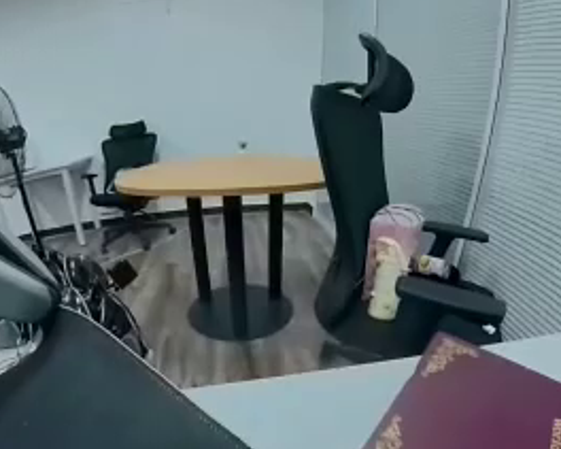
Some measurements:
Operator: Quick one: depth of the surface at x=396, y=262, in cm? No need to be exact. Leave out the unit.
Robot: 81
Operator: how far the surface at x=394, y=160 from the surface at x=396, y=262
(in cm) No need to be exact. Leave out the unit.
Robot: 119
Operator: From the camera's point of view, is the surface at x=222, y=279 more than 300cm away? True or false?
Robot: False.
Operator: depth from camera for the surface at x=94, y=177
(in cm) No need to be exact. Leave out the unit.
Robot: 252
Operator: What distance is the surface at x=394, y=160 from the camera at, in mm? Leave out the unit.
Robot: 1845
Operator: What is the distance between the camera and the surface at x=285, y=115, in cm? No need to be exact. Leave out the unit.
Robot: 316
